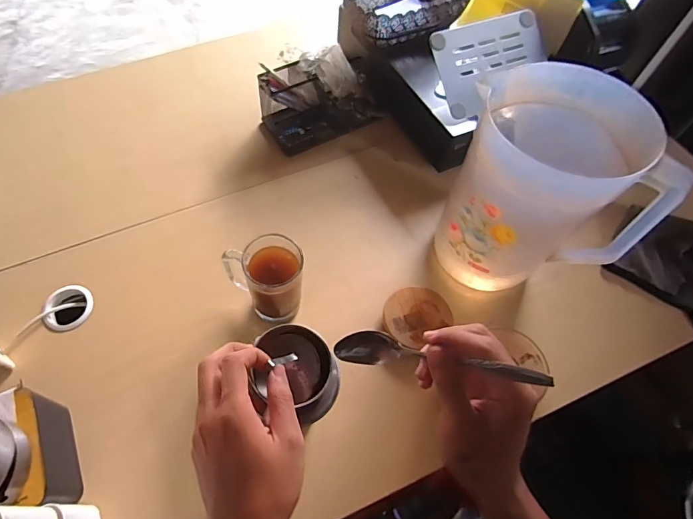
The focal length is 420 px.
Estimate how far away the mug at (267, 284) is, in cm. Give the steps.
Endpoints: (269, 234), (269, 322)
Real size ≈ 11.4 cm
Apparent size = 322 - 234 = 88 px
Depth = focal length * real size / apparent size = 420 * 11.4 / 88 = 54.4 cm
